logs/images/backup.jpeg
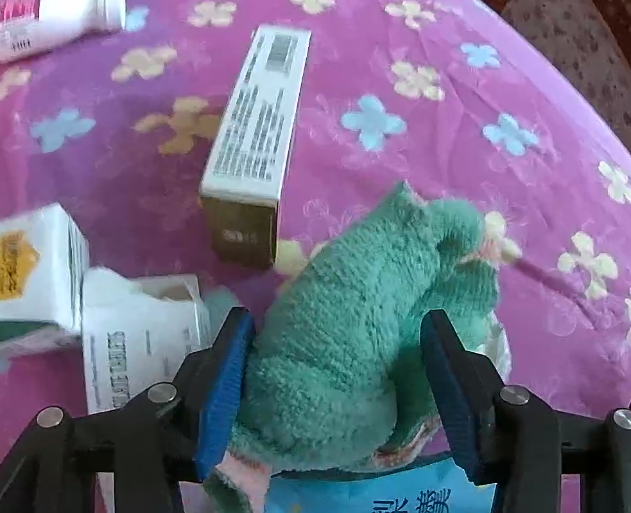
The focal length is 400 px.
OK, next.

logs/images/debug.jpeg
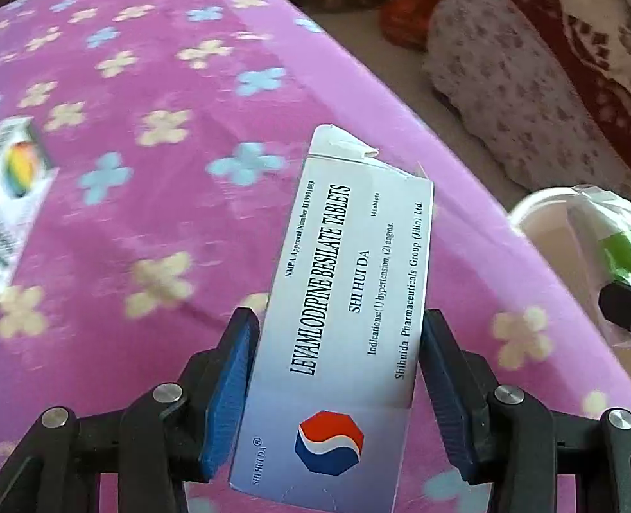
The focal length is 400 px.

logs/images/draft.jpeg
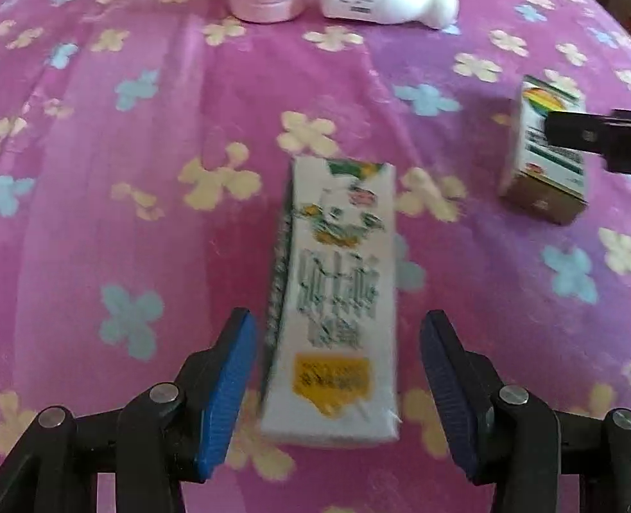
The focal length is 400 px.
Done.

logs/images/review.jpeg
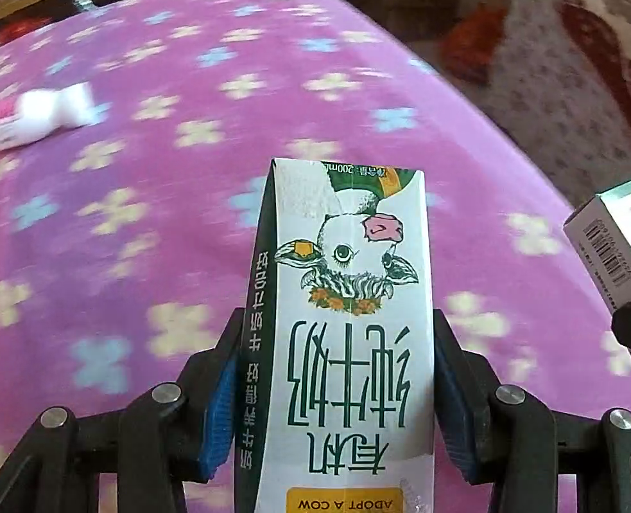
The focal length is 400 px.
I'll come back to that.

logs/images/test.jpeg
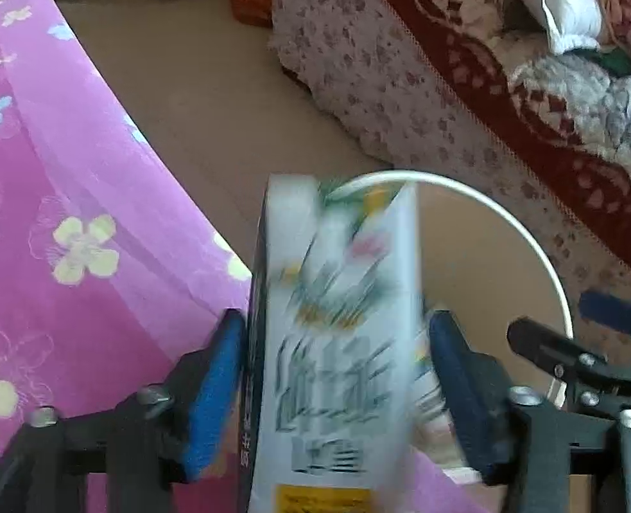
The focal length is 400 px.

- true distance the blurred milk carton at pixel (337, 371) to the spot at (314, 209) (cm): 5
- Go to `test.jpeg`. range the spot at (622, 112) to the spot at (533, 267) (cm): 34
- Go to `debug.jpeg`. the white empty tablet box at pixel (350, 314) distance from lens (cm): 11
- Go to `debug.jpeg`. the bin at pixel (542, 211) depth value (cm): 36
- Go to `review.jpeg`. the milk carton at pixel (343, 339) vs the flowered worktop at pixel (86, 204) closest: milk carton
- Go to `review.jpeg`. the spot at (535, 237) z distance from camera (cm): 25
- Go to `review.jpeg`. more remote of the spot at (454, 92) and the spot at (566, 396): spot at (454, 92)
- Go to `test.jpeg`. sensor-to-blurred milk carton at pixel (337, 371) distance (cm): 10
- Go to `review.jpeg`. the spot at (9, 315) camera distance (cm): 20
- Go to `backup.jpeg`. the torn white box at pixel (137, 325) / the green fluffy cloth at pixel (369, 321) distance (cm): 8
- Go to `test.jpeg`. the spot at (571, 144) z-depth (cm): 44
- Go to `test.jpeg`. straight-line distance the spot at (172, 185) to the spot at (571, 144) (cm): 50
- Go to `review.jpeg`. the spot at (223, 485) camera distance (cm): 16
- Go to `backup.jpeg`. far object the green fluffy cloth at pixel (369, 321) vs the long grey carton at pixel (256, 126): long grey carton
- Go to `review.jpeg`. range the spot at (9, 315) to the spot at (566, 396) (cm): 35
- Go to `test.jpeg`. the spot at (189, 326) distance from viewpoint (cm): 16
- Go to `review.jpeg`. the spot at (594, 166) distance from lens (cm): 68
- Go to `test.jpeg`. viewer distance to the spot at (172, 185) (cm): 20
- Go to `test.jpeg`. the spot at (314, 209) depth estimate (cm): 12
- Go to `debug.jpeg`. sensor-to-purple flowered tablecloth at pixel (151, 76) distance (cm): 28
